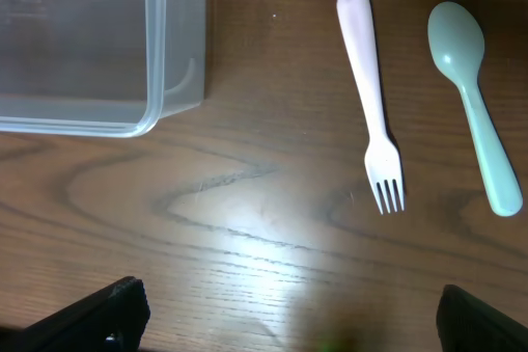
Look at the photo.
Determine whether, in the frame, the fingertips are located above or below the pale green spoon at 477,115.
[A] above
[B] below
B
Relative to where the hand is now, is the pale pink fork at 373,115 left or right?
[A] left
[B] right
B
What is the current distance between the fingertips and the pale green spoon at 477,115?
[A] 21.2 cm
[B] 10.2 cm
A
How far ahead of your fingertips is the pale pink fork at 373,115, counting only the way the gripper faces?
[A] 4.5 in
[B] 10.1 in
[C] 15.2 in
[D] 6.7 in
D
